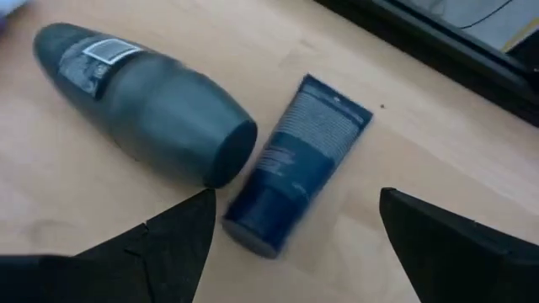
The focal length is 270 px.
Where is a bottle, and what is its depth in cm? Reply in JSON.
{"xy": [171, 117], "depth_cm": 9.4}
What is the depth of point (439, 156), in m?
0.154
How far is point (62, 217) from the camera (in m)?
0.112
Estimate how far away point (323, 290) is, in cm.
11.8
